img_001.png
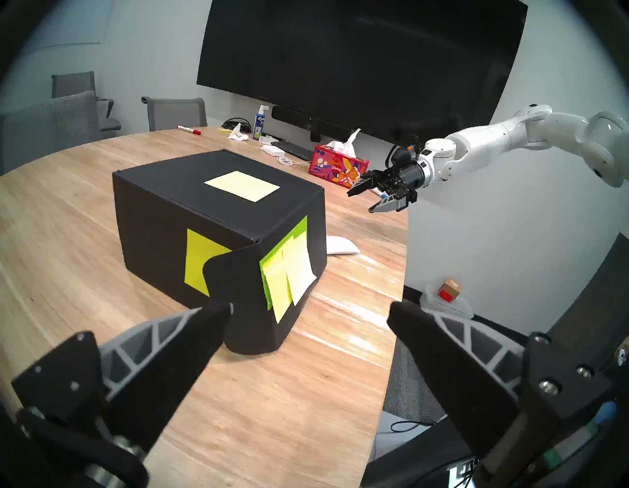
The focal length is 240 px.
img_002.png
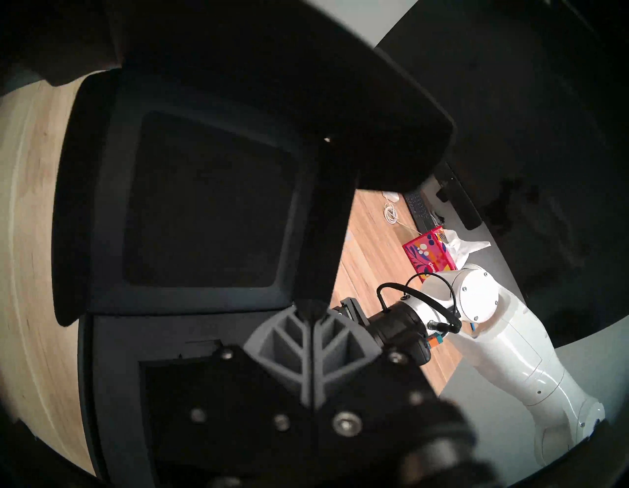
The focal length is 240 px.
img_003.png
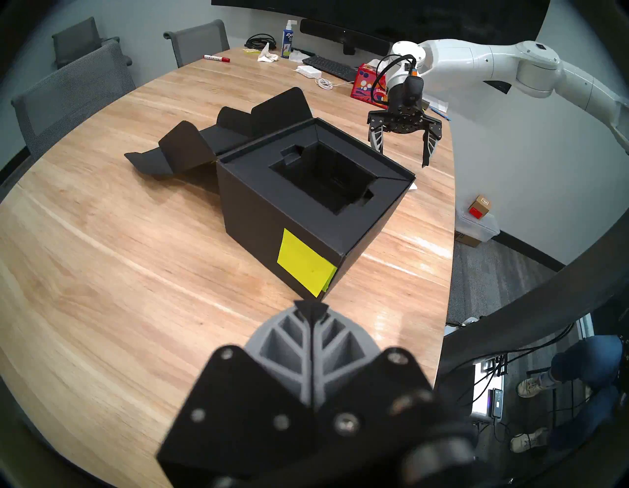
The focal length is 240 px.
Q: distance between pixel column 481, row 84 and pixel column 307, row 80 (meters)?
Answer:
around 0.926 metres
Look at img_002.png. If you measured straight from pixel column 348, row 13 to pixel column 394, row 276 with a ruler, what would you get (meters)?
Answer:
around 1.620 metres
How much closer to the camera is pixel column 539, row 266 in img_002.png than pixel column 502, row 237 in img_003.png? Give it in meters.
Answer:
0.912 metres
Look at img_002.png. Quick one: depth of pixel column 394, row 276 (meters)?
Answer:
around 0.734 metres
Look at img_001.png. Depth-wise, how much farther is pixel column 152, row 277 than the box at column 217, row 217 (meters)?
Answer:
around 0.076 metres
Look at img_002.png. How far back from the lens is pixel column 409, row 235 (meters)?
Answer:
around 0.910 metres
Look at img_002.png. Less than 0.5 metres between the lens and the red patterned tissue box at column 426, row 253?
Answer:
no
